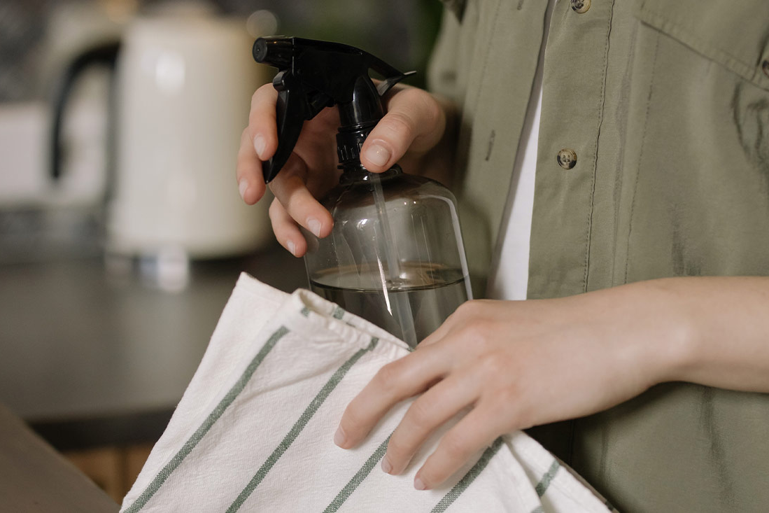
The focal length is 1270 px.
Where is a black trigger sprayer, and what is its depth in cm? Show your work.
Position in the image: (367, 207)
Edges: (295, 37), (427, 333)
Size in the image = √((427 − 295)² + (333 − 37)²) = 324 px
Physical size ≈ 15.8 cm
Depth = focal length × physical size ÷ size in the image = 1270 × 15.8 ÷ 324 = 61.9 cm
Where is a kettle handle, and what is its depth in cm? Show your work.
Position in the image: (63, 95)
Edges: (52, 179), (100, 44)
Size in the image = √((100 − 52)² + (179 − 44)²) = 143 px
Physical size ≈ 13.9 cm
Depth = focal length × physical size ÷ size in the image = 1270 × 13.9 ÷ 143 = 123.4 cm
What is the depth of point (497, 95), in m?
0.661
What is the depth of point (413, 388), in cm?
53.2
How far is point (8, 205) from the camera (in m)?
1.340
